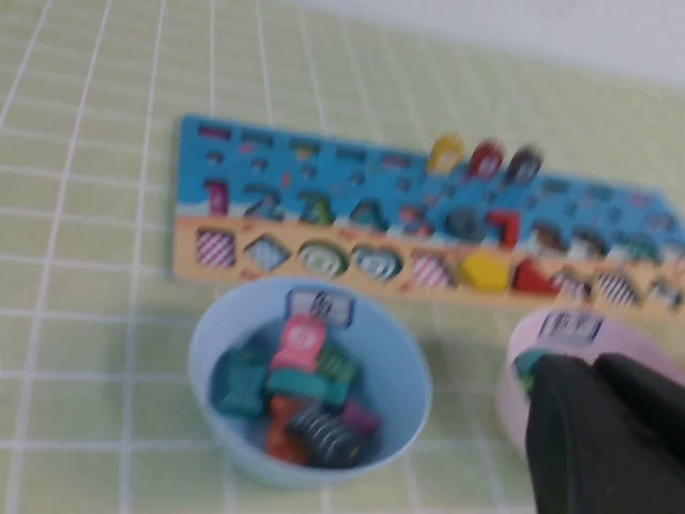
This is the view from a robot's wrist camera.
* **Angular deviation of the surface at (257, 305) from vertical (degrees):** 10°
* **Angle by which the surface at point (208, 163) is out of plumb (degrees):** 89°
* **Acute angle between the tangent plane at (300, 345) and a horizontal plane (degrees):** 1°
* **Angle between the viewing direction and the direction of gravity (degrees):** 48°
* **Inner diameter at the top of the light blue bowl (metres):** 0.11 m
